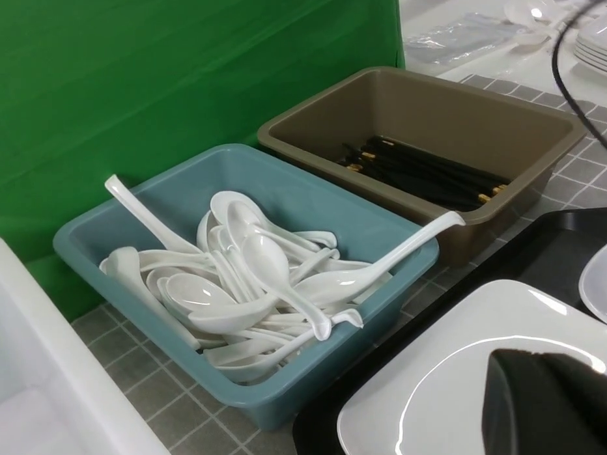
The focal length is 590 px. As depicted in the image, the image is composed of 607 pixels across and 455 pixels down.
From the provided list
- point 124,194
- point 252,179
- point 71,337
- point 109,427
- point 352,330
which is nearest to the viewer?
point 109,427

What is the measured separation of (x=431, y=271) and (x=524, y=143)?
0.19m

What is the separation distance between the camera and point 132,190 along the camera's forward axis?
1.964 ft

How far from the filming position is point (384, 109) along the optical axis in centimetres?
78.7

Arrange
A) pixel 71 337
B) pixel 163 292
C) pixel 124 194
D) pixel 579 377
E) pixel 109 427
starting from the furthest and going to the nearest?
pixel 124 194 → pixel 163 292 → pixel 71 337 → pixel 109 427 → pixel 579 377

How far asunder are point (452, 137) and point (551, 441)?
2.215 feet

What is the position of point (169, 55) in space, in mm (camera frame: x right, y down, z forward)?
(-131, -168, 582)

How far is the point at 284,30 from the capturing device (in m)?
0.67

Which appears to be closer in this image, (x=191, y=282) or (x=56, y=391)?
(x=56, y=391)

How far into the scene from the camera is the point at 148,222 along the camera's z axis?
1.915ft

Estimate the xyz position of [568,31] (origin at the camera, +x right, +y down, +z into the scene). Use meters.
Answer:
(0.452, -0.335, 1.007)

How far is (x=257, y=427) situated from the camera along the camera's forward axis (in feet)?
1.54

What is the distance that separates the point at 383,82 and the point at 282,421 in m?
0.48

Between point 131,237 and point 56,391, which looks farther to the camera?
point 131,237

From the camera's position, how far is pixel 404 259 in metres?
0.49

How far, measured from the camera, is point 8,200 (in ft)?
1.72

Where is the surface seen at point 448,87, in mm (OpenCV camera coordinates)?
(174, -168, 707)

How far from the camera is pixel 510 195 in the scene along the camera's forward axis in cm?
52.5

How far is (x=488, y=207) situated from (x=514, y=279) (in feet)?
0.30

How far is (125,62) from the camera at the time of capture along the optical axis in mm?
552

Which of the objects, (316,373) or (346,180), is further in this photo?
(346,180)

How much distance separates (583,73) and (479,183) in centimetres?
36.2

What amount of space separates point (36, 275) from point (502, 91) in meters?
0.68
